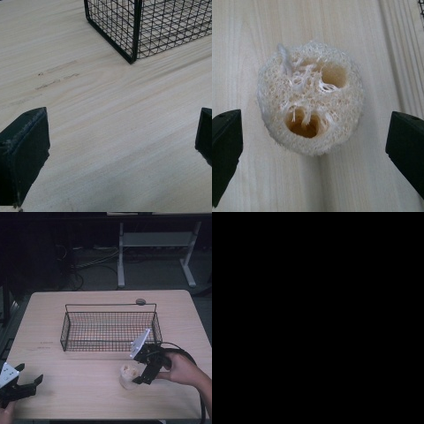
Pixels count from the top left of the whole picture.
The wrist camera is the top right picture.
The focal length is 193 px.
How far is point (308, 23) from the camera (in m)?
0.195
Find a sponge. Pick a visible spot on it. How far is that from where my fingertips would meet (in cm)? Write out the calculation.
Where the fingertips would meet: pixel (310, 117), depth ≈ 11.2 cm
Sponge: pixel (311, 95), depth ≈ 10.4 cm
Forward = object depth − fingertip depth = 10.4 − 11.2 = -0.8 cm
Right of the fingertips ≈ 0.0 cm
Down from the fingertips ≈ -1.2 cm
Distance = √(forward² + right² + down²) = √((-0.8)² + 0.0² + (-1.2)²) = 1.4 cm
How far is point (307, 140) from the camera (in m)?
0.101
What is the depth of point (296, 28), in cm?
19.5
